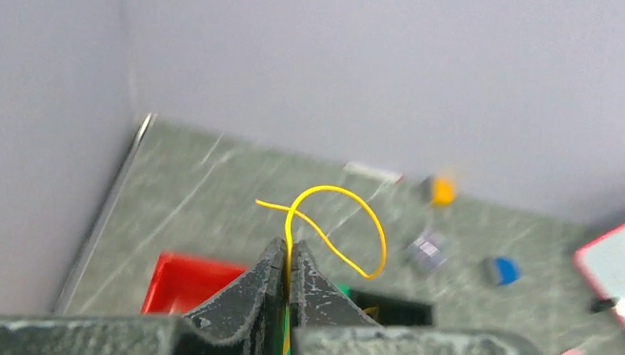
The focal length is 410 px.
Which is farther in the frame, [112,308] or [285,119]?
[285,119]

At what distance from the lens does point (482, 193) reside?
2.521ft

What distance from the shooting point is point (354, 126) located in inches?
26.78

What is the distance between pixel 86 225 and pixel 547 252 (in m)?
0.77

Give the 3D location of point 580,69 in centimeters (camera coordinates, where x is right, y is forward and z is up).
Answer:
(35.8, 55.5, 14.4)

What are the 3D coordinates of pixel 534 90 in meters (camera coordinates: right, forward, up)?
(0.313, 0.587, 0.123)

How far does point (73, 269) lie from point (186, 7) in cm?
38.5

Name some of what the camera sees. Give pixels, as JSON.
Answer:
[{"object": "yellow cable", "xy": [344, 223]}]

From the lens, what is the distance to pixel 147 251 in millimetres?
575

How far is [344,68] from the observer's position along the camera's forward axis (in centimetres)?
59.8

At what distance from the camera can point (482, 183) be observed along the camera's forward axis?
750mm

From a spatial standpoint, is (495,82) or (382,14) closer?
(382,14)

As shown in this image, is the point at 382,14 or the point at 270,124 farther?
the point at 270,124

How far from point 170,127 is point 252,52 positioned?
214mm

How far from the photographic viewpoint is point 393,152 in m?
0.71

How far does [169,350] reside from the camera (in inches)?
1.24

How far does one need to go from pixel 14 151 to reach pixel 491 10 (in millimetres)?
542

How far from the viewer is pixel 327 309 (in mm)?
81
